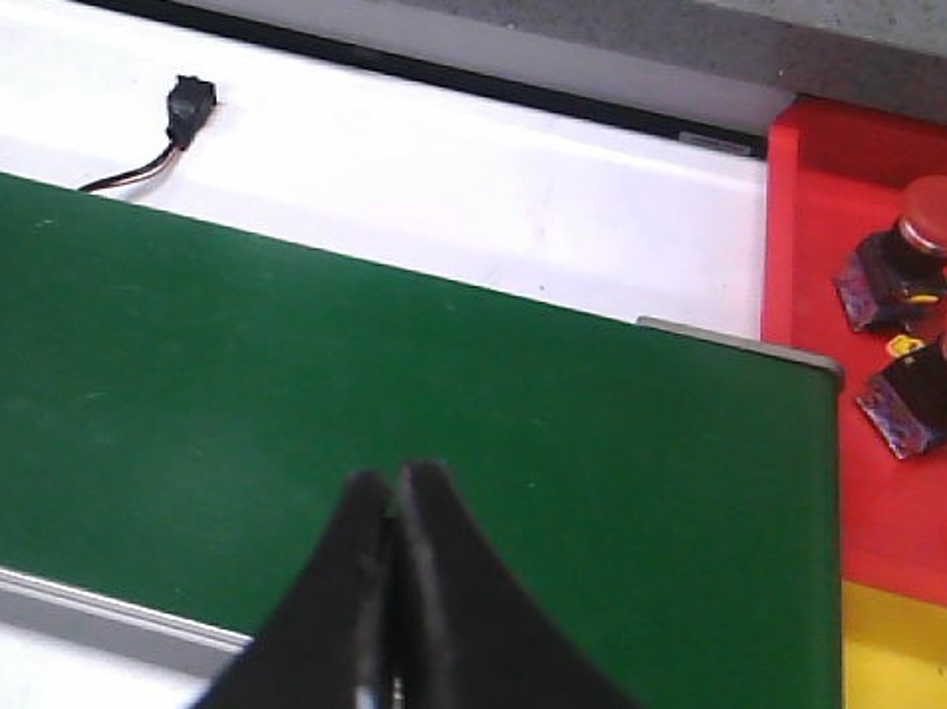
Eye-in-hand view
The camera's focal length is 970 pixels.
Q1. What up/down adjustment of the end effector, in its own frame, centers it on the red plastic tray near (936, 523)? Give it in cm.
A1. It's 15.9cm down.

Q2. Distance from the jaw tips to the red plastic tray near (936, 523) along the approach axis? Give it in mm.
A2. 232mm ahead.

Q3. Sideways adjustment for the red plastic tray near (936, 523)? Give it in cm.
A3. Should be 21.7cm right.

